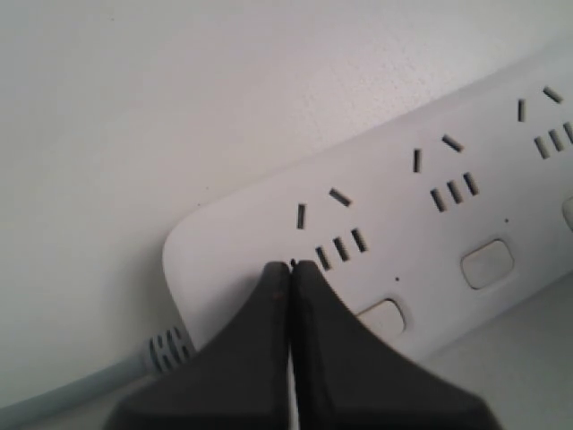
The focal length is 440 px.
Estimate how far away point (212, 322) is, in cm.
12.6
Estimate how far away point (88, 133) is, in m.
0.153
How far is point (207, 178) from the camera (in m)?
0.157
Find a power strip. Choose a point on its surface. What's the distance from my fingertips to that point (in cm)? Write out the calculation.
Where the fingertips would meet: at (291, 312), depth ≈ 12.0 cm
Power strip: at (431, 219), depth ≈ 14.1 cm
Ahead = object depth - fingertip depth = 14.1 - 12.0 = 2.1 cm
Right of the fingertips ≈ 4.5 cm
Down from the fingertips ≈ -2.4 cm
Total distance = sqrt(ahead^2 + right^2 + down^2) = sqrt(2.1^2 + 4.5^2 + (-2.4)^2) = 5.5 cm
